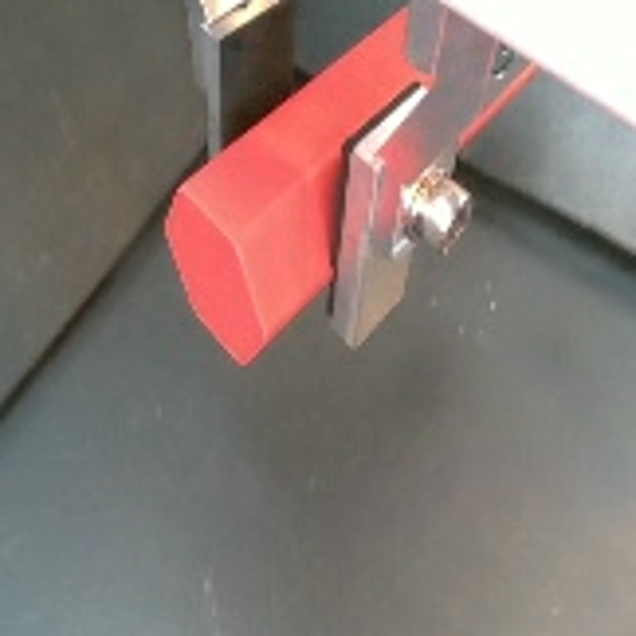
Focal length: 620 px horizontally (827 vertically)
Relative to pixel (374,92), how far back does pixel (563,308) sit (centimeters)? 11.0 centimeters.
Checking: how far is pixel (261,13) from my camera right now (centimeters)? 13.6 centimeters.
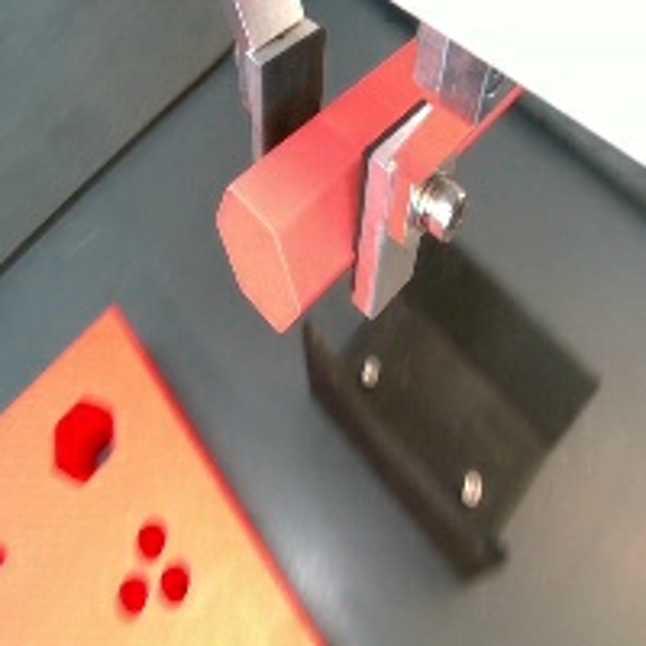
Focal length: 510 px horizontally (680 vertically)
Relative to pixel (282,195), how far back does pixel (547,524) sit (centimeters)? 16.5 centimeters.
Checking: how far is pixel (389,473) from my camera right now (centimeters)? 26.8 centimeters.
